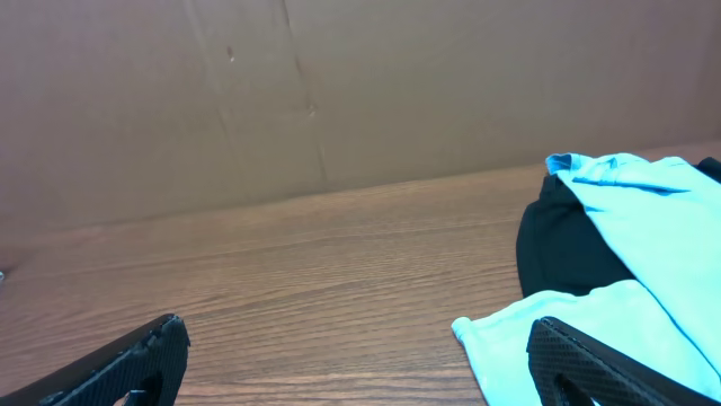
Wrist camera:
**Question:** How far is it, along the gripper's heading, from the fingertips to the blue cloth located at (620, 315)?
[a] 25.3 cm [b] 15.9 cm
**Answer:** [b]

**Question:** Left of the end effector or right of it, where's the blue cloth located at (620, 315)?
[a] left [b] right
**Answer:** [b]

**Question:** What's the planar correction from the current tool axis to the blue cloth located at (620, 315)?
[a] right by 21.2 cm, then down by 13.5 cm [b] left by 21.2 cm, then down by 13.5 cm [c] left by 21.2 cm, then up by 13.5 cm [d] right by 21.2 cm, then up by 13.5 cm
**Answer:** [a]

